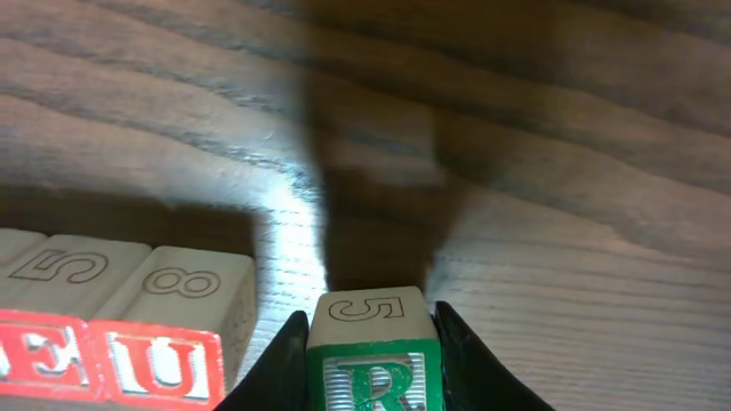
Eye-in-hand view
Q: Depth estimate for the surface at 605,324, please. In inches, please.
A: Approximately 4.7 inches
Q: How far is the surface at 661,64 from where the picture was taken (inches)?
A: Approximately 3.3 inches
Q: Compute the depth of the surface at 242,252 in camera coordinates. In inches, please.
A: Approximately 4.3 inches
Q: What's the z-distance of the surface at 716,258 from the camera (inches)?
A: Approximately 4.2 inches
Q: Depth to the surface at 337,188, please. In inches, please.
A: Approximately 3.9 inches
